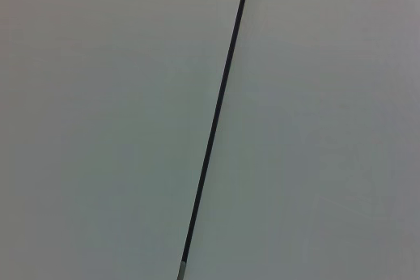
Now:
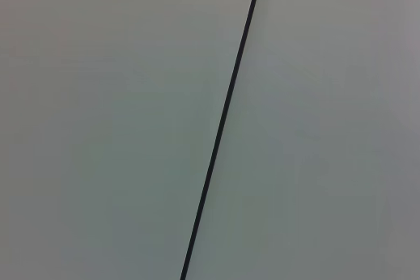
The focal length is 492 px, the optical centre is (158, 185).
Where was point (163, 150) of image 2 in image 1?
[160, 123]
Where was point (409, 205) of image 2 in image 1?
[417, 171]
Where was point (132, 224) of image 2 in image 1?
[130, 201]
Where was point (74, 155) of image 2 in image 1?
[67, 132]
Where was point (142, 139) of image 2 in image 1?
[137, 112]
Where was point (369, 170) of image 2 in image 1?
[375, 136]
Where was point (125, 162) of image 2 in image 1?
[120, 137]
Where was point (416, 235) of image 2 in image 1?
out of view
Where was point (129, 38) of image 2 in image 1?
[121, 5]
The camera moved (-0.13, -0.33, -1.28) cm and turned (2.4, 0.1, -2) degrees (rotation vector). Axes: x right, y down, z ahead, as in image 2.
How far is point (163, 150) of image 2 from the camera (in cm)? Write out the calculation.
In image 1: (160, 123)
Lens distortion: small
Corrected for the turn = (160, 123) rotated by (-2.4, -0.1, 2) degrees = (161, 144)
Disparity in y = 144 − 150 = -6 px, too small to triangulate
Depth by eye ≈ 35.6 cm
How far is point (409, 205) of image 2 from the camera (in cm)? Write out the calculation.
In image 1: (417, 171)
Lens distortion: small
Corrected for the turn = (417, 171) rotated by (-2.4, -0.1, 2) degrees = (416, 201)
Disparity in x = 416 − 409 = 7 px, too small to triangulate
Depth by eye ≈ 36.9 cm
